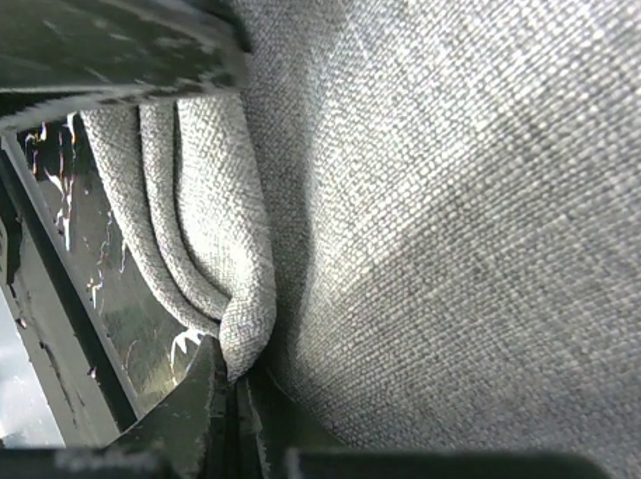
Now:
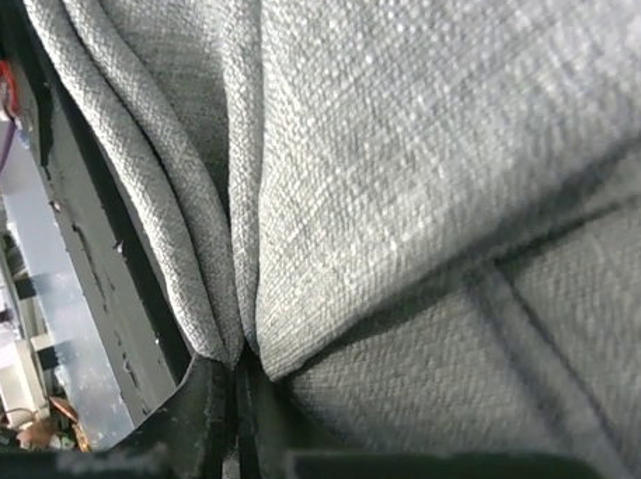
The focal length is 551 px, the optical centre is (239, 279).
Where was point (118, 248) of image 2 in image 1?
[91, 373]
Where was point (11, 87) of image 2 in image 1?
out of view
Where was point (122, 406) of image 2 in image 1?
out of view
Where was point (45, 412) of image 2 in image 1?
out of view
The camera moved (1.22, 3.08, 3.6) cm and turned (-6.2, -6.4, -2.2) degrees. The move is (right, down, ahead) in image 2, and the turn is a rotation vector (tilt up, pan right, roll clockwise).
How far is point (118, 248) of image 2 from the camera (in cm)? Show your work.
Same point in image 1: (91, 373)
Lens distortion: small
Corrected for the turn = (91, 373) rotated by (6.2, 6.4, 2.2) degrees = (154, 307)
Disparity in y = 307 - 248 = 59 px
Pixels from centre = 307 - 279 = 28 px
Depth = (focal length * move down - pixels from centre * move ahead) / disparity = (551 * 3.08 - 28 * 3.6) / 59 = (1697.08 - 100.8) / 59 = 1596.28 / 59 = 27.1 cm
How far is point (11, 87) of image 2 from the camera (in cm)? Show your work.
Same point in image 1: out of view, so can't triangulate
Estimated depth ~ 36.4 cm
